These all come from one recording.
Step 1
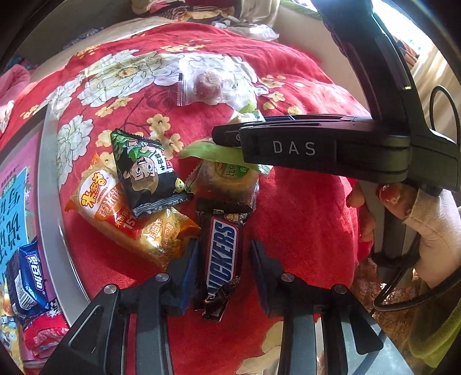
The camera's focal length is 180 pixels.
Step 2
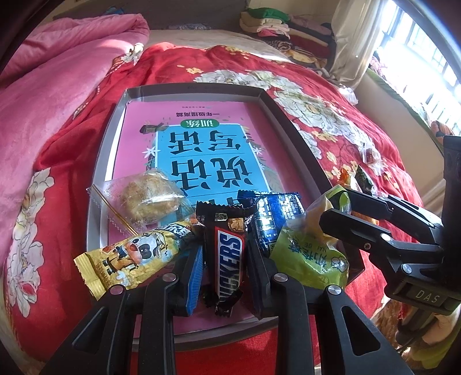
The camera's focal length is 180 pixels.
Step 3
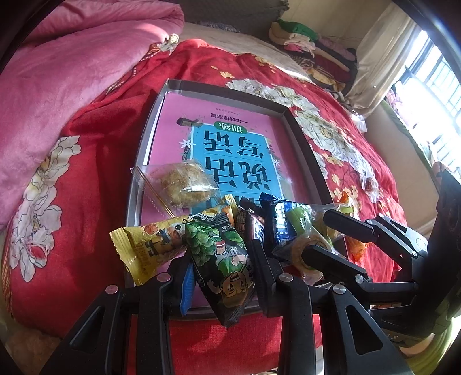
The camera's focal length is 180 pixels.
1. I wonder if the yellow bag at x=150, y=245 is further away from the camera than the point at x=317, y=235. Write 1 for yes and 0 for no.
0
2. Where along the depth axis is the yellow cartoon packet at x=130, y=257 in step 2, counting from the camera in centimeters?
8.7 cm
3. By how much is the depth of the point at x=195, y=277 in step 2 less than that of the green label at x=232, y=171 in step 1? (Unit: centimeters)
3.6 cm
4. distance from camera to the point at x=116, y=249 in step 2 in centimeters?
8.6 cm
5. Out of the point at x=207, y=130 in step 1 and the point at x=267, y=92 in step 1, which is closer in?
the point at x=207, y=130 in step 1
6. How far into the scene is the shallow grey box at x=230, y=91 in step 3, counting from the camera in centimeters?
26.2 cm
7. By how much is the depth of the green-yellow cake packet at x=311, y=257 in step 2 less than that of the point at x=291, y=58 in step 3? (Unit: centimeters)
103.4 cm
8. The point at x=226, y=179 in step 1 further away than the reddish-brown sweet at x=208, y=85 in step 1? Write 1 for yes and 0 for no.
0
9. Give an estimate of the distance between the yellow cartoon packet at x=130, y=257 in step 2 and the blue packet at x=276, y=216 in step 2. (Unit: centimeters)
11.2 cm
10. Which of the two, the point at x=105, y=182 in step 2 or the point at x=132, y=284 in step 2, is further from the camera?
the point at x=105, y=182 in step 2
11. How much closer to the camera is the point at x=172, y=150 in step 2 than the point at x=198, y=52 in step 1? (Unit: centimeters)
3.0 cm
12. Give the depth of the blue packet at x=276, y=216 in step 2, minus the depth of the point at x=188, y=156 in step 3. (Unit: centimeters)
-5.6 cm
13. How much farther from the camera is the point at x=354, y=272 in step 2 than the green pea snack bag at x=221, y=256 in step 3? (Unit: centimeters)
3.3 cm
